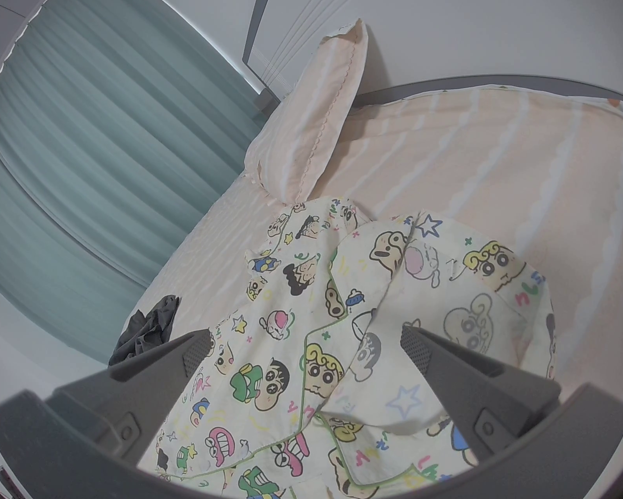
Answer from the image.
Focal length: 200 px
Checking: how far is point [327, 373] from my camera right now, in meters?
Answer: 0.163 meters
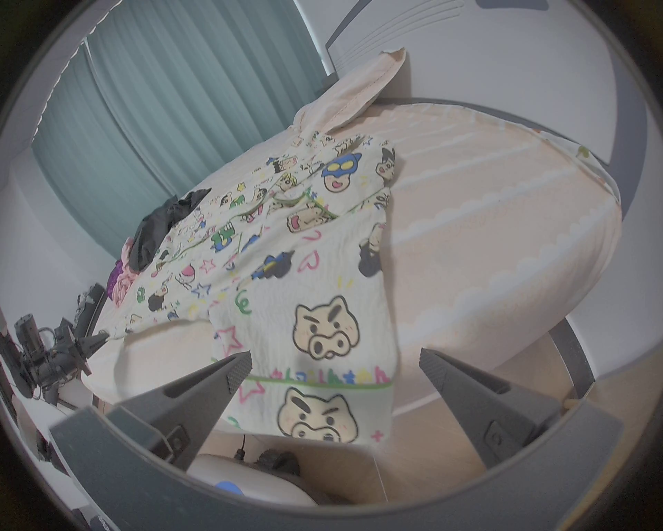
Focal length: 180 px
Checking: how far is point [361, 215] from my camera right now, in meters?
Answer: 0.161 meters
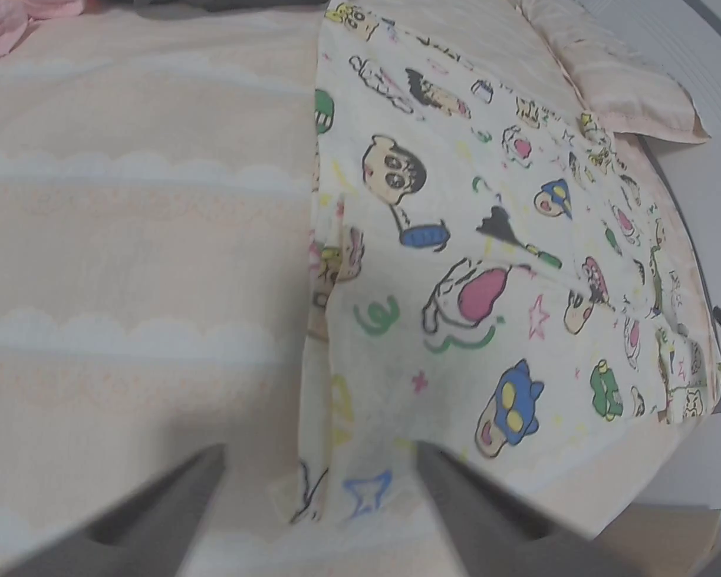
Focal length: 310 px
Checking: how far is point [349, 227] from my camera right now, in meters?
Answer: 0.134 meters
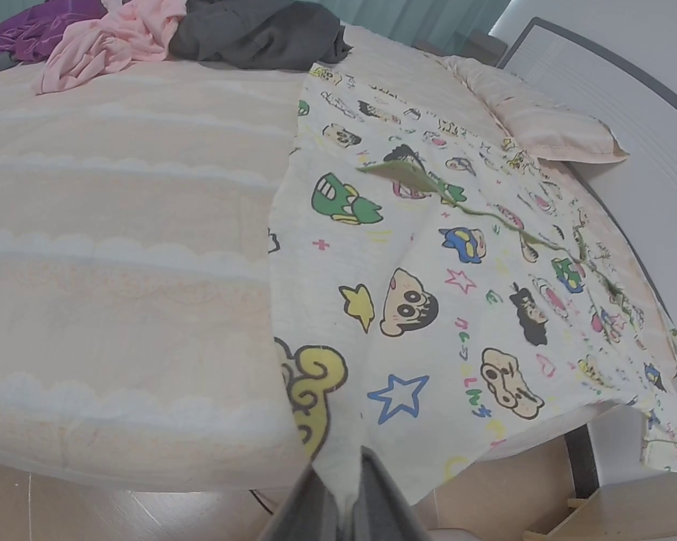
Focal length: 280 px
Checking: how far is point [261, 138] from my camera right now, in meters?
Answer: 0.228 meters
